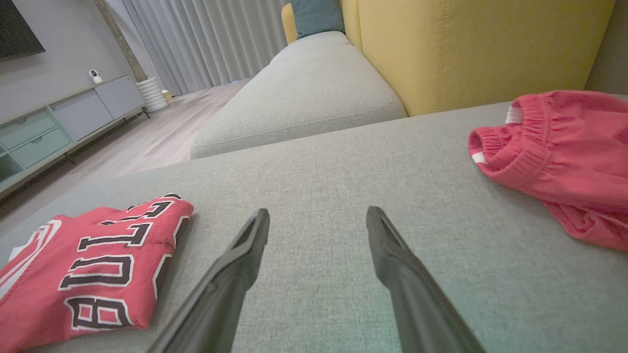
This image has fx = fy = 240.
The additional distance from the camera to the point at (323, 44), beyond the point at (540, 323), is 1.32 meters.
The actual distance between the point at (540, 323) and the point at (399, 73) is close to 0.62 meters.
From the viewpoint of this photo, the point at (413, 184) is 0.22 meters away.
